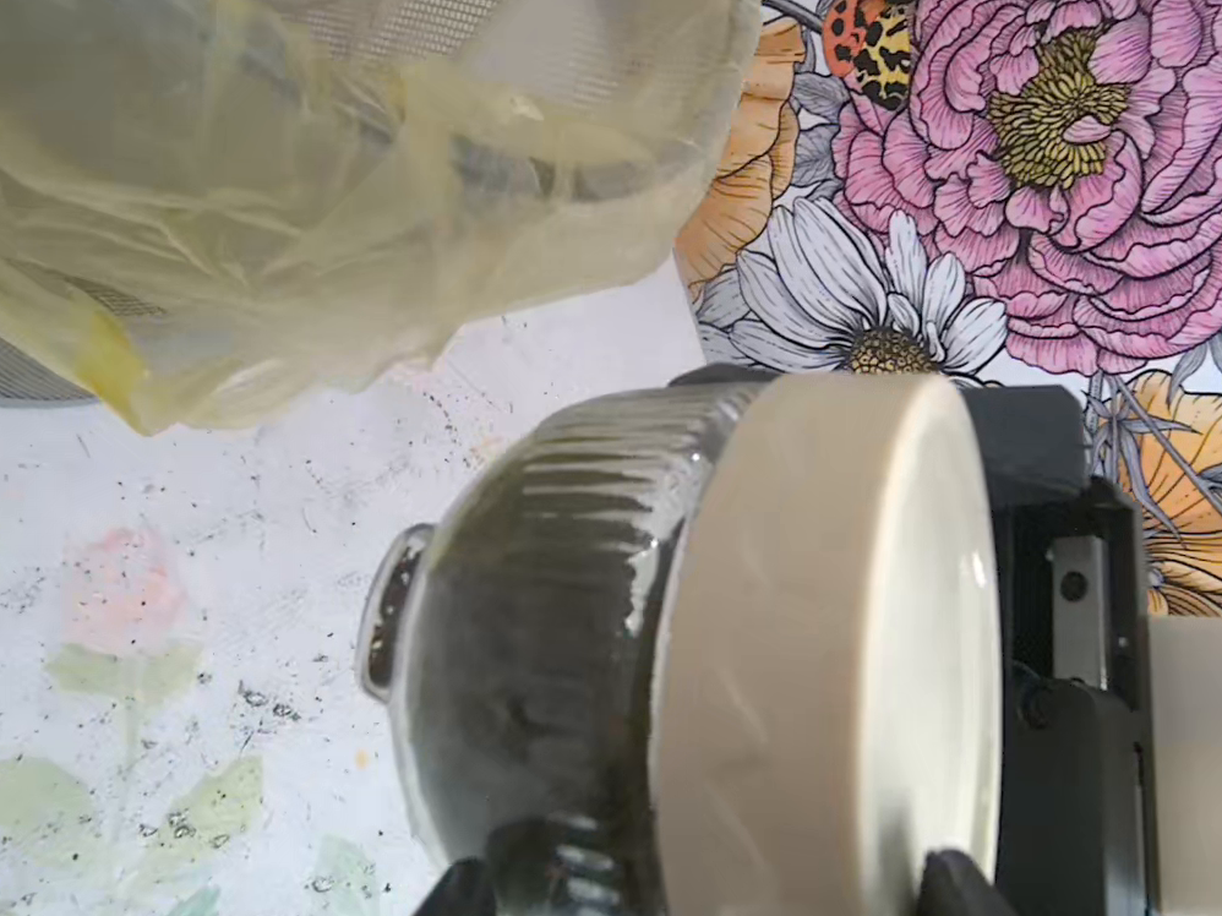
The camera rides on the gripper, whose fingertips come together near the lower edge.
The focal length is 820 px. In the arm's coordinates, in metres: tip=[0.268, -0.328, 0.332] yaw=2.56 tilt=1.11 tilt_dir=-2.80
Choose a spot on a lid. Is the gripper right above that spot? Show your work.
Lid: at (827, 741)
Spot straight below the gripper: (4, 791)
Offset right in the image ≈ -0.011 m (measured parallel to the ground, though from here the point appears right of the landing spot)
Offset up in the image ≈ 0.017 m
Image right, in the arm's axes = (cos(yaw), sin(yaw)) = (cos(2.56), sin(2.56)) = (-0.836, 0.549)
Image up, in the arm's axes = (-sin(yaw), cos(yaw)) = (-0.549, -0.836)
Move = offset right × image right + offset up × image up = -0.011 × (-0.836, 0.549) + 0.017 × (-0.549, -0.836) = (0.000, -0.020) m
New position = tip + move = (0.268, -0.328) + (0.000, -0.020) = (0.268, -0.348) m
Length of the move = √(0.000² + (-0.020)²) = 0.02000 m
Lined up (within 0.02 m)? 0.02000 ≥ 0.02, so no
